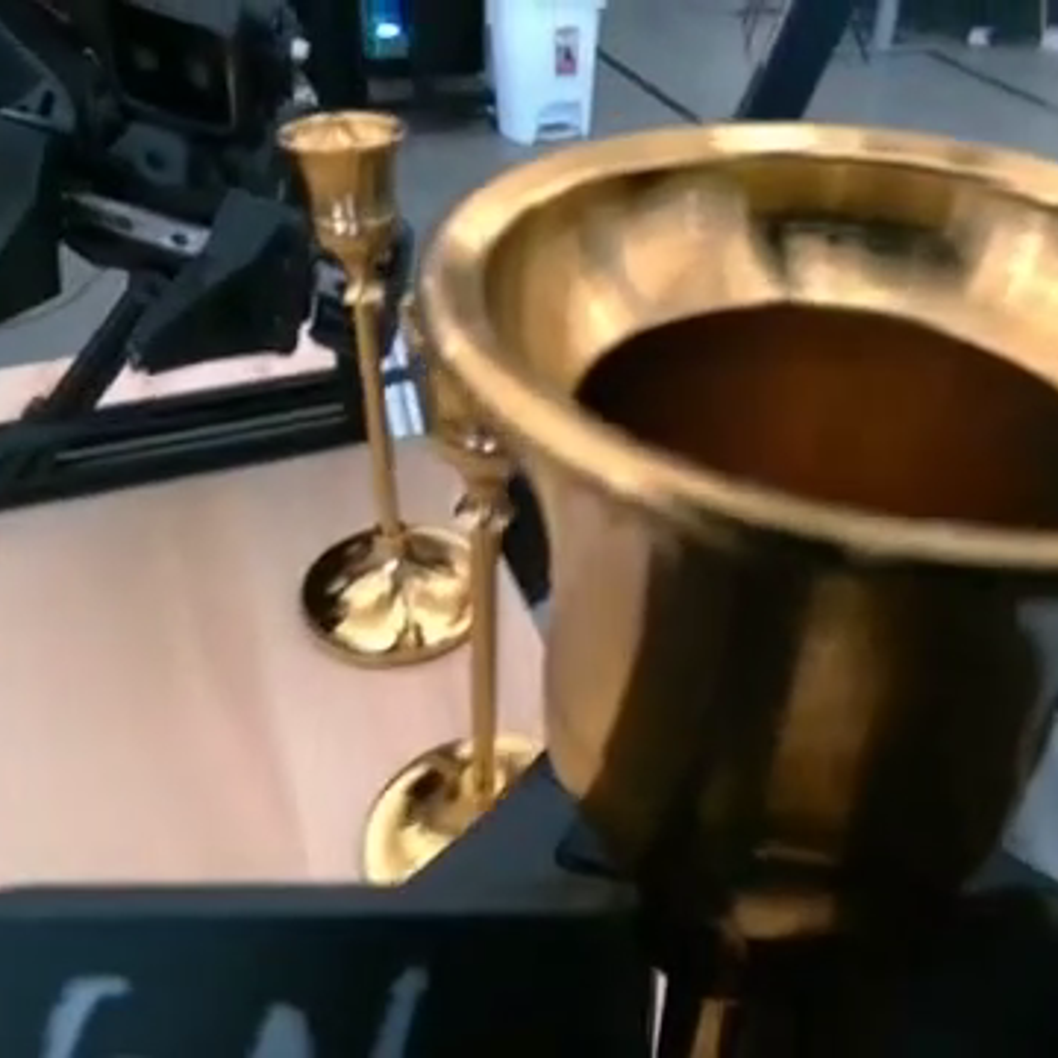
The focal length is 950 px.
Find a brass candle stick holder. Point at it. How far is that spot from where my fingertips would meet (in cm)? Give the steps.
Where the fingertips would meet: at (675, 704), depth: about 11.0 cm
Brass candle stick holder: at (386, 583), depth: about 32.8 cm
Ahead = object depth - fingertip depth = 32.8 - 11.0 = 21.8 cm
Right of the fingertips: about -7.9 cm
Down from the fingertips: about -0.3 cm
Straight-line distance = sqrt(ahead^2 + right^2 + down^2) = sqrt(21.8^2 + (-7.9)^2 + (-0.3)^2) = 23.2 cm
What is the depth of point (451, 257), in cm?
6.7
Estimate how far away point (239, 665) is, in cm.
31.2
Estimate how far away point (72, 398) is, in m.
0.574
